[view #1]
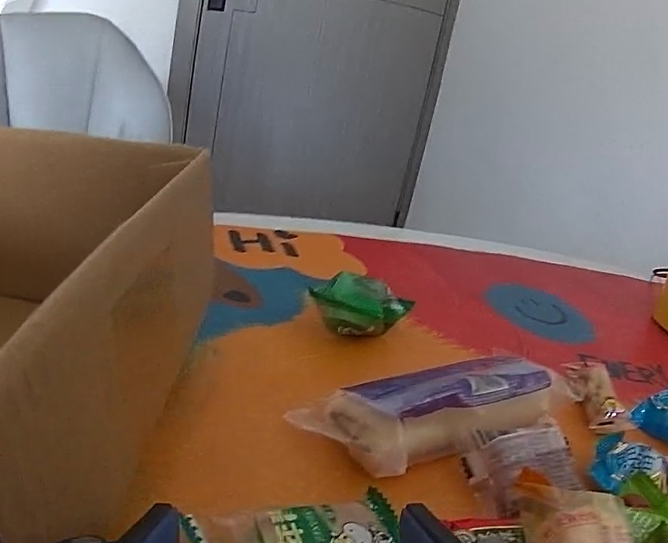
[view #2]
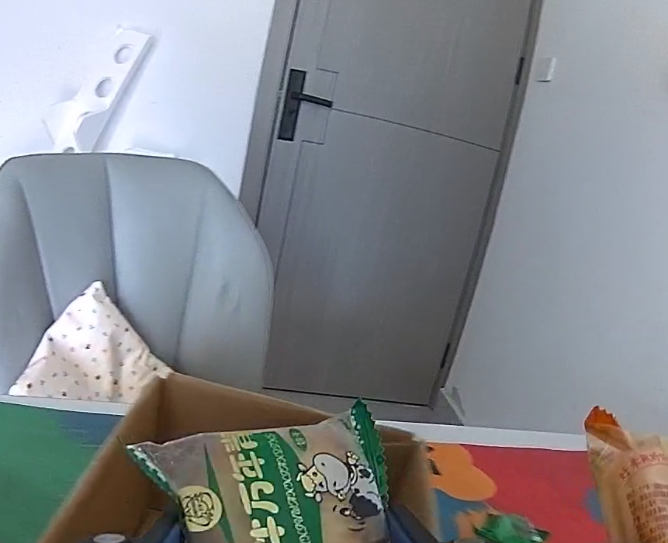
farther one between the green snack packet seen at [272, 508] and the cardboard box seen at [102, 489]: the cardboard box
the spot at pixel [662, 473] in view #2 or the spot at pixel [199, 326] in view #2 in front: the spot at pixel [662, 473] in view #2
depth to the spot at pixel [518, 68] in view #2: 183.7 cm
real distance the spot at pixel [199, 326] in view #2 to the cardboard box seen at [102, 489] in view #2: 66.0 cm
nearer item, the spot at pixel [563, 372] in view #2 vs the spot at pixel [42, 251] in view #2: the spot at pixel [42, 251] in view #2
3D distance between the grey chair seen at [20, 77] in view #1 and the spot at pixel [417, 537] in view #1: 83.8 cm
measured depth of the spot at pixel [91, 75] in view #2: 155.4 cm
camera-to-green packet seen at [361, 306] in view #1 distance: 30.4 cm
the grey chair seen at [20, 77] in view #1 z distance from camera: 71.9 cm
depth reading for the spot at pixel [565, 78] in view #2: 161.0 cm
